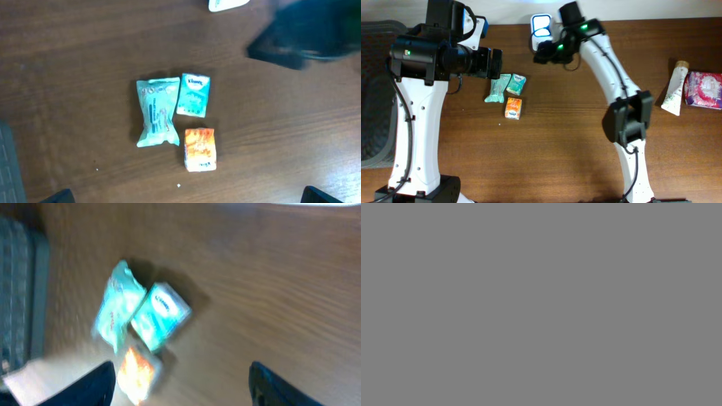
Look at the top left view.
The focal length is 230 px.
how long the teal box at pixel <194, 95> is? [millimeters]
I make the teal box at pixel <194, 95> about 76 millimeters.
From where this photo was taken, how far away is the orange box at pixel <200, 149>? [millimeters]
403 millimeters from the camera.
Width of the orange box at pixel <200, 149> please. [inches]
It measures about 2.2 inches.
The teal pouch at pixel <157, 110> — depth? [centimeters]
That's 38.9 centimeters.
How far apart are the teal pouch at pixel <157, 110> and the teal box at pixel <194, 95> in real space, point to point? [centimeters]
It comes to 7.3 centimeters.
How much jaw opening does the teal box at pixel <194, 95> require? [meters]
0.053 meters or so.
